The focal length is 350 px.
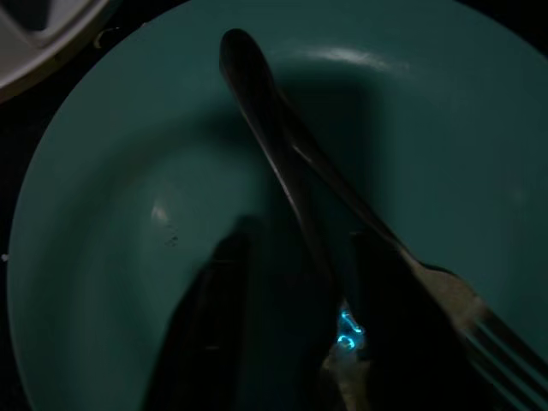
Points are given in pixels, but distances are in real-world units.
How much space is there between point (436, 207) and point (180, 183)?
0.091m

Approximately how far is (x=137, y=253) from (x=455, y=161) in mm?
119

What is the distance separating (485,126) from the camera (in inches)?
4.66

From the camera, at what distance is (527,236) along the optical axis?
0.113 meters

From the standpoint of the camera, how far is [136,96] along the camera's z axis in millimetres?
123

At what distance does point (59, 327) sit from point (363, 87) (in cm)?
13.3

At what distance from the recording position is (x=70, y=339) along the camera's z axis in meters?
0.114

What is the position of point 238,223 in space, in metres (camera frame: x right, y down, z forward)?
(-0.014, 0.007, 0.117)

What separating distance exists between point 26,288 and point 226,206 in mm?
69

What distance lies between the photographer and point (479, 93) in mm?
118

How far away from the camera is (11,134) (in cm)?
14.1

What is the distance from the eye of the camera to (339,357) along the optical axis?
97 mm

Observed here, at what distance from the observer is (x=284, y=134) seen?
0.365ft

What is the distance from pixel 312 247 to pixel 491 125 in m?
0.074

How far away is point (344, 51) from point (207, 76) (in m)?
0.050

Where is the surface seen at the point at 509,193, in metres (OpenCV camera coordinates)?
(0.076, -0.003, 0.115)

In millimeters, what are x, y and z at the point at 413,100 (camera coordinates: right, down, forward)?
(49, -37, 126)

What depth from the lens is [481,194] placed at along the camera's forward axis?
4.66 inches
